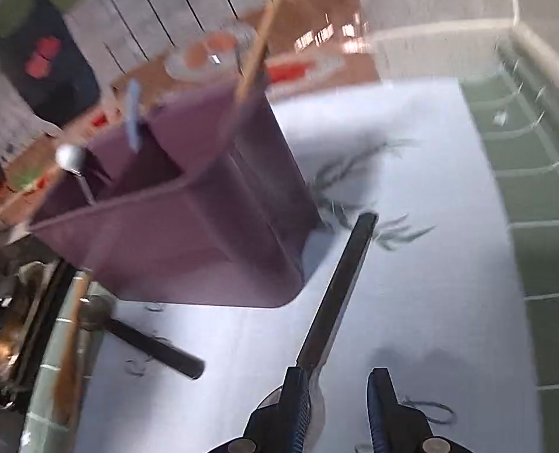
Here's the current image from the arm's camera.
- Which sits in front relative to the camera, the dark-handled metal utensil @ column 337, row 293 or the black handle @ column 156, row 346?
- the dark-handled metal utensil
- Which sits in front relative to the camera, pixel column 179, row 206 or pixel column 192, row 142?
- pixel column 179, row 206
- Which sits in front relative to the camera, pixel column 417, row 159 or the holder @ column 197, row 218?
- the holder @ column 197, row 218
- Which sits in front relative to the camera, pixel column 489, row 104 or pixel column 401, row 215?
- pixel column 401, row 215
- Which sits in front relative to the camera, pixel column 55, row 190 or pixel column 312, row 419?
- pixel column 312, row 419
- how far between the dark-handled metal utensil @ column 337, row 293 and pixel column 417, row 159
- 12.2cm
